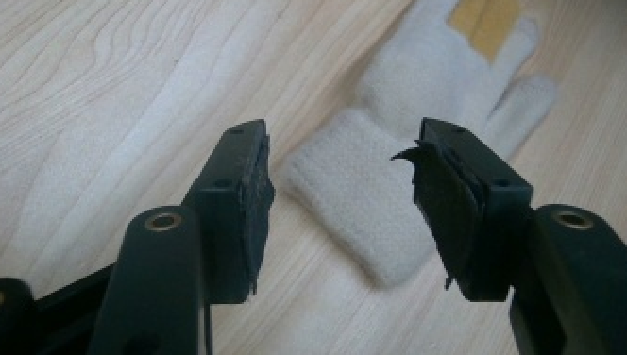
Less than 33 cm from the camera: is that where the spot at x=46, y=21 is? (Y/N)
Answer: Y.
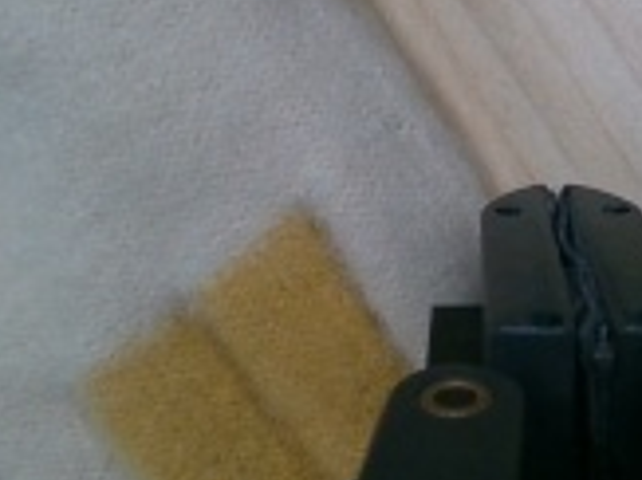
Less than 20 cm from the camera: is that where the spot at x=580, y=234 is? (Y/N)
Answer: Y.
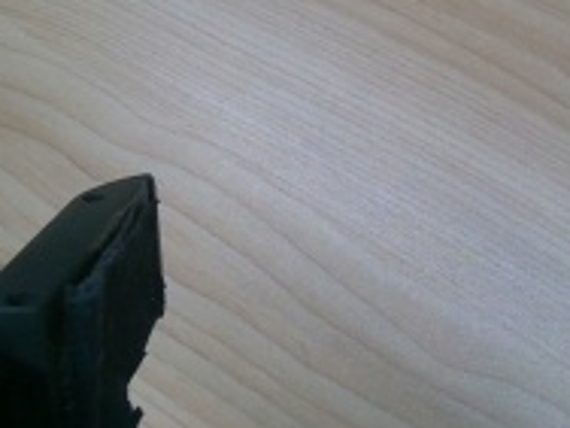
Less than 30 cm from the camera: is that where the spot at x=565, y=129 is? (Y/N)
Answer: Y.
